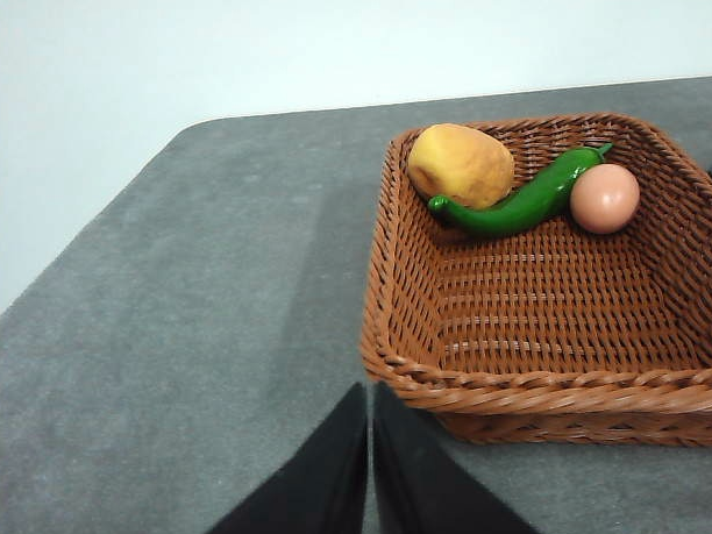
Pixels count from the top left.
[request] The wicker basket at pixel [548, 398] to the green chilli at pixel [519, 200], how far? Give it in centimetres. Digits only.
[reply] 20.4
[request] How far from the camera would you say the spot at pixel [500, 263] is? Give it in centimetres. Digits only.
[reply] 34.8
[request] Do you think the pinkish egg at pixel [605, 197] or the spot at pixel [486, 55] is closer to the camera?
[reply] pinkish egg at pixel [605, 197]
